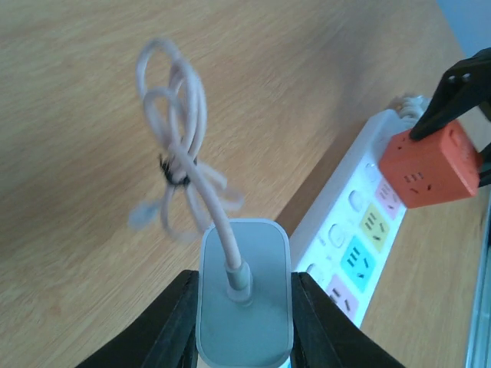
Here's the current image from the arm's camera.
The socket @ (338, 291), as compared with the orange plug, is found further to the left in the image.
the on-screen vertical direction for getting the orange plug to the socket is down
